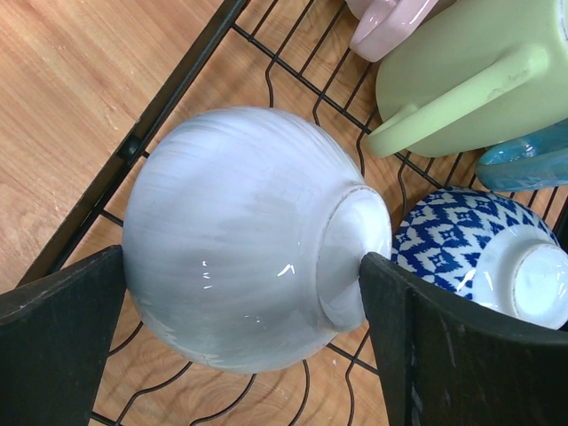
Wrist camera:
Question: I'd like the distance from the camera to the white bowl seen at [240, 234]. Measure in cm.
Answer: 12.1

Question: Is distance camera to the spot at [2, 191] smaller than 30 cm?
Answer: Yep

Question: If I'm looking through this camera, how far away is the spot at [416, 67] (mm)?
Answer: 207

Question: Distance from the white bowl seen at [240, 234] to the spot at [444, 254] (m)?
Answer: 0.143

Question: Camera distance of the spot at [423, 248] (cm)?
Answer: 22.6

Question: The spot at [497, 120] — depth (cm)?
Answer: 19.1

